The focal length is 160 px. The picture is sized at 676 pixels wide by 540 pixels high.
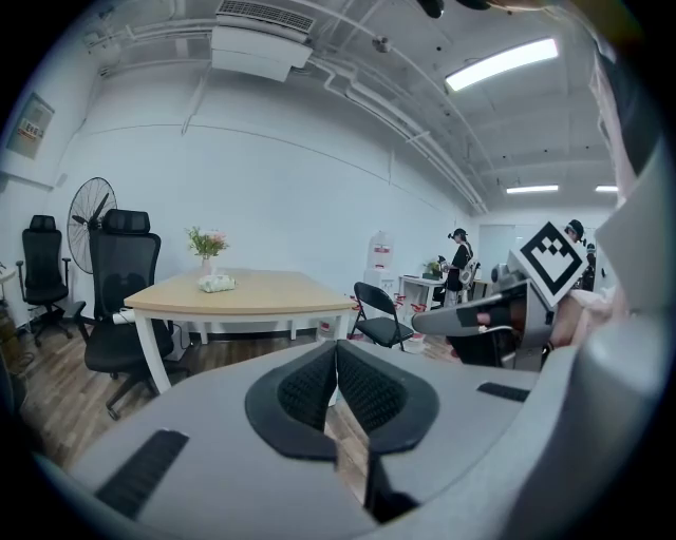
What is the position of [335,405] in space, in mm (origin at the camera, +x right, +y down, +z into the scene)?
(-9, 950, 873)

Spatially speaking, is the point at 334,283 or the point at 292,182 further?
the point at 334,283

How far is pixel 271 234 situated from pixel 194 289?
3.123ft

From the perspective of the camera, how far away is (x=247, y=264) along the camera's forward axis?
1371mm

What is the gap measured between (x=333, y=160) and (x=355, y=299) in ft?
5.508

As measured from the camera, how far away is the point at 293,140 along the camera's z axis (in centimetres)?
142.8

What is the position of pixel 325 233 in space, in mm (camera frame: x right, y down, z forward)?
(-120, -358, 1727)

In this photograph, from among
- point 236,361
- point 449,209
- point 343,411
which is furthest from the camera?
point 449,209

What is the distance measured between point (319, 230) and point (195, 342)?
1.692m

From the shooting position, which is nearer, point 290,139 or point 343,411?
point 343,411

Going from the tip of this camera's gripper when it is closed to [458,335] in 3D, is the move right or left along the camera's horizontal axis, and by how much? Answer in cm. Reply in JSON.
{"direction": "right", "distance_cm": 12.0}

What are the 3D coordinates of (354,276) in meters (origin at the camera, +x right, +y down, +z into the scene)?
(0.222, 0.138, 1.985)

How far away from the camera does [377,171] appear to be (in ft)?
6.615

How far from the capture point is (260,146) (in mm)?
1280

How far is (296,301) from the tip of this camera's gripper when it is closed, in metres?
0.628

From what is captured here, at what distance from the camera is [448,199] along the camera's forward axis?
3143 mm

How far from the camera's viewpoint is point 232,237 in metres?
1.281

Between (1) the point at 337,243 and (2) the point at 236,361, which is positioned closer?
(2) the point at 236,361

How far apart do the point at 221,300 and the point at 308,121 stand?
2.065m

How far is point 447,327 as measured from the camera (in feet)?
0.473

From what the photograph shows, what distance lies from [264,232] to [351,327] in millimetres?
1245

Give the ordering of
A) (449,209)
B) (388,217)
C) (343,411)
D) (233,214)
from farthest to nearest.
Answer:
(449,209) → (388,217) → (233,214) → (343,411)

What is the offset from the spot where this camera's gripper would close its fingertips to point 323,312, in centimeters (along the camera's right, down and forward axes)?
(-6.8, 16.4, 60.7)

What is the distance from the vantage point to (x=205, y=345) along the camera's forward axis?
1.151 metres

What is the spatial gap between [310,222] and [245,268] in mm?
793

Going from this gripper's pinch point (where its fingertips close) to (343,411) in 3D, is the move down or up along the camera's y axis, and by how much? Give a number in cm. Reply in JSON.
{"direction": "down", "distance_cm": 91.1}

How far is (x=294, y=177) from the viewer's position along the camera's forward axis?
1.490 meters
